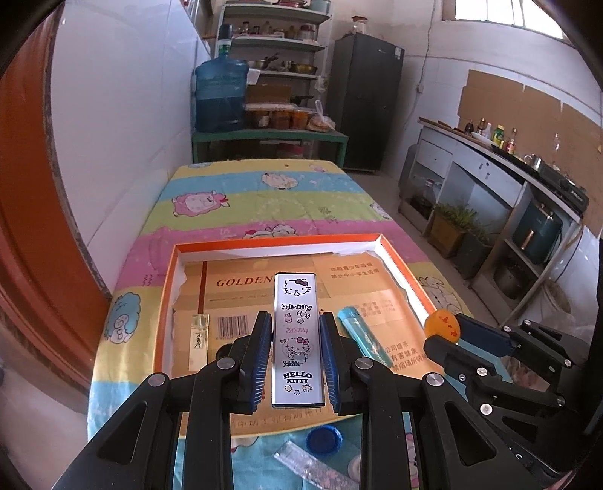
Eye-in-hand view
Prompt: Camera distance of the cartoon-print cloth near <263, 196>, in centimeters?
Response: 46.8

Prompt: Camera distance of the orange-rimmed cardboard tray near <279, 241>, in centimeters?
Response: 30.9

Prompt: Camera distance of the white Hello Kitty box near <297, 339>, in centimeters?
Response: 11.2

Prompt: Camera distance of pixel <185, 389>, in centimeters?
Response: 6.6

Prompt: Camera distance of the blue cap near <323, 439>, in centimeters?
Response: 14.9

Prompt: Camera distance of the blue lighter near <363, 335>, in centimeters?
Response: 22.6

